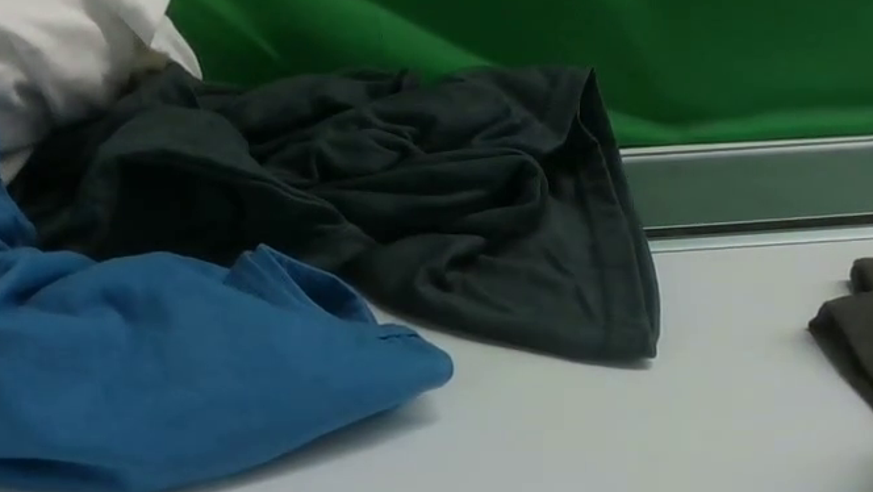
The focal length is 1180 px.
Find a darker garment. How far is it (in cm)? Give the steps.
Pixel: (434, 188)
Opposite edges: (103, 115), (641, 227)
Size in pixels = sqrt((641 - 103)^2 + (227 - 115)^2) = 550 px
Physical size: about 24.8 cm
Depth = focal length * physical size / size in pixels = 1180 * 24.8 / 550 = 53.2 cm
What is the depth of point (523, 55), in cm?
63.3
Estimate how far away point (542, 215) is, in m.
0.539
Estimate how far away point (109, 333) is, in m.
0.404
